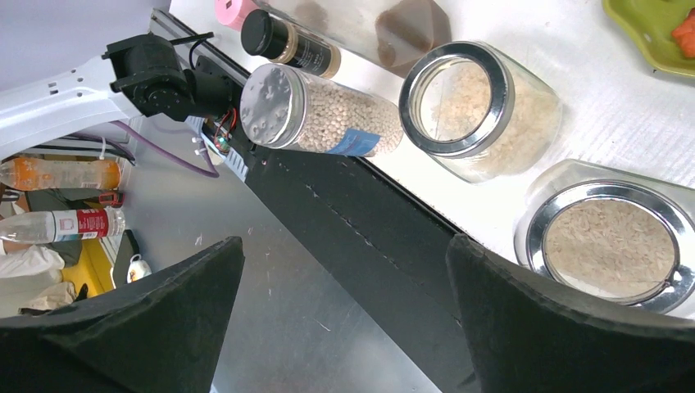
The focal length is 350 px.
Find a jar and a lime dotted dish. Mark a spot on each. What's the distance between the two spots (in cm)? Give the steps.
Jar: at (481, 110), depth ≈ 20.2 cm
Lime dotted dish: at (647, 18), depth ≈ 22.3 cm
Offset across the image ≈ 13.1 cm
Depth offset = 22.3 - 20.2 = 2.1 cm
Distance = √(offset across the image² + depth offset²) = √(13.1² + 2.1²) = 13.3 cm
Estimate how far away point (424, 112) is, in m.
0.221
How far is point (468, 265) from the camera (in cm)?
12.5
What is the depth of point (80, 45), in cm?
63.3
